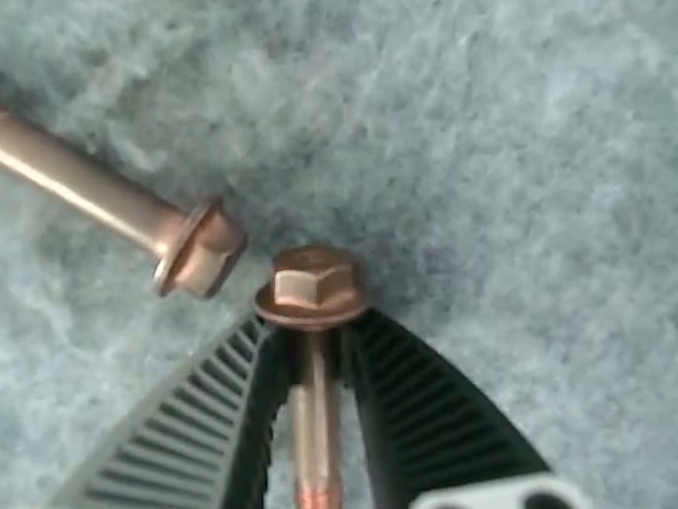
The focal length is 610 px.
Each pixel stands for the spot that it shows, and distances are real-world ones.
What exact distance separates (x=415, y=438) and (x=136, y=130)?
6.9 centimetres

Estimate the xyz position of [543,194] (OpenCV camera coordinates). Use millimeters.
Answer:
(37, -11, 109)

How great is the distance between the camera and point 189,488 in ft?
0.28

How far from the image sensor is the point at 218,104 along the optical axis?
0.342ft

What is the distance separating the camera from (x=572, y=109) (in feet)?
0.34

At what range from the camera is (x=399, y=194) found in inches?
4.28

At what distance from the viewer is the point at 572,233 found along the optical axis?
0.11 metres

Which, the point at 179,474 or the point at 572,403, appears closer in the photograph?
the point at 179,474

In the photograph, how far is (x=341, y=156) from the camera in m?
0.11

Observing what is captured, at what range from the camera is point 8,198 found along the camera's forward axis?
11.0 cm

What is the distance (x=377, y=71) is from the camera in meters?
0.10

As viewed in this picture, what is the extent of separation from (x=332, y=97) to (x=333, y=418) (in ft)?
0.19

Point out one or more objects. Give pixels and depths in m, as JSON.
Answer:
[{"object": "copper bolt", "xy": [313, 392], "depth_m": 0.112}]

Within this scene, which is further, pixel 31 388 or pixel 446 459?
pixel 31 388

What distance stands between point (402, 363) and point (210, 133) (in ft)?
0.17

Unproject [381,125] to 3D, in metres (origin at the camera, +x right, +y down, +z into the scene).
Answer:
(0.007, -0.022, 0.105)

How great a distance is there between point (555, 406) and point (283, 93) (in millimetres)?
81
